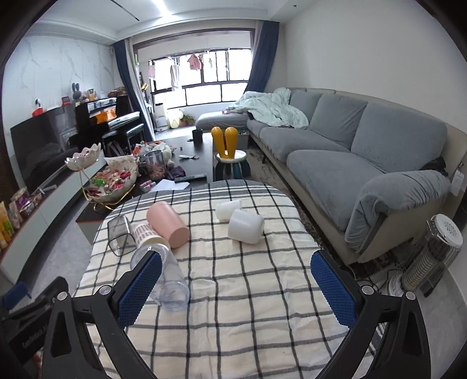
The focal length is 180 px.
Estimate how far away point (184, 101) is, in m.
4.047
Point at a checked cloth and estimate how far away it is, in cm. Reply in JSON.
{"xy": [258, 316], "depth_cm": 24.9}
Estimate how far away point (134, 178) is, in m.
0.683
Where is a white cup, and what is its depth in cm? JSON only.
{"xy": [245, 225], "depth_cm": 35.7}
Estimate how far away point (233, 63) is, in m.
3.600
